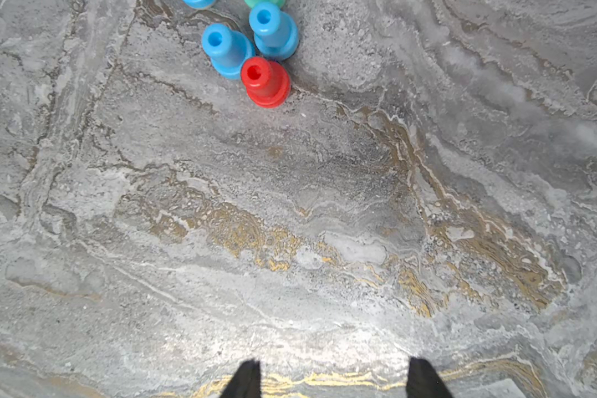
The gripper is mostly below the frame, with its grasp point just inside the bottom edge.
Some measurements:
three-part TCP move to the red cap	40 mm to the left, 39 mm up and 136 mm forward.
